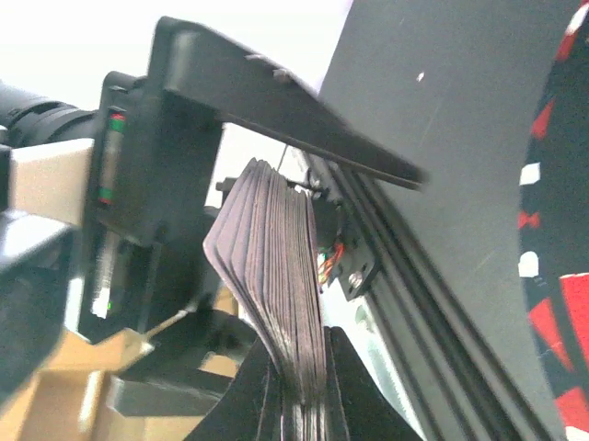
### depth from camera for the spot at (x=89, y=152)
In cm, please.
11.5cm

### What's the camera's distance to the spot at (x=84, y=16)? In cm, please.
52.3cm

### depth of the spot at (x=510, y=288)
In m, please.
0.233m

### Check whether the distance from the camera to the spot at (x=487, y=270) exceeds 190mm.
yep

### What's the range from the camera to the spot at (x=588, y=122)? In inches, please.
7.9in

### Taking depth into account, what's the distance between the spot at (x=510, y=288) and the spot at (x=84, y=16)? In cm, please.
63.5cm

